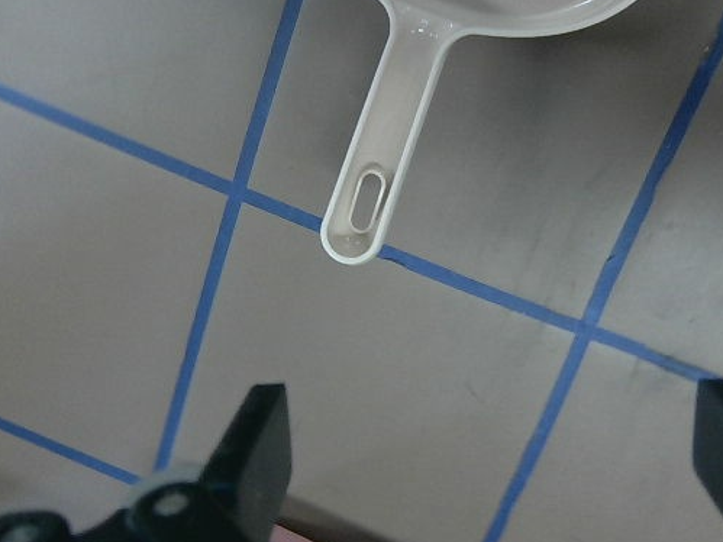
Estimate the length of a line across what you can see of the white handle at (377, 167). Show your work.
True span ≈ 12.8 cm
Edges: (348, 262), (425, 15)
Span in pixels = sqrt((425 - 348)^2 + (262 - 15)^2) = 259 px
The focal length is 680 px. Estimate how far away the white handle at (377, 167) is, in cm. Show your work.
Distance from the camera = focal length * true span / span in pixels = 680 * 12.8 / 259 = 33.6 cm
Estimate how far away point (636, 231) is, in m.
0.409
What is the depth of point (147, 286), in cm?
45.7
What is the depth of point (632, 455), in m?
0.442
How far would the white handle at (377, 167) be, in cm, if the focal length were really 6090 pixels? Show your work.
Distance from the camera = focal length * true span / span in pixels = 6090 * 12.8 / 259 = 301.0 cm
